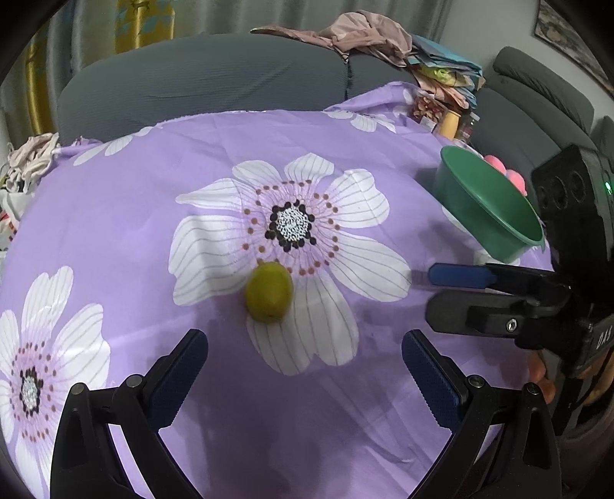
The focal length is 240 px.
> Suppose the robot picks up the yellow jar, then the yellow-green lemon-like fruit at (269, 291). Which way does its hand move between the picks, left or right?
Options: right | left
left
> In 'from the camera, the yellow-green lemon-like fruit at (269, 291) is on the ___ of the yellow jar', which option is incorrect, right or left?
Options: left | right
right
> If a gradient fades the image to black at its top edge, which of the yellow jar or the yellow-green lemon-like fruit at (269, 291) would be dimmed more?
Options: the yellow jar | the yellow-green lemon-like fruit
the yellow jar
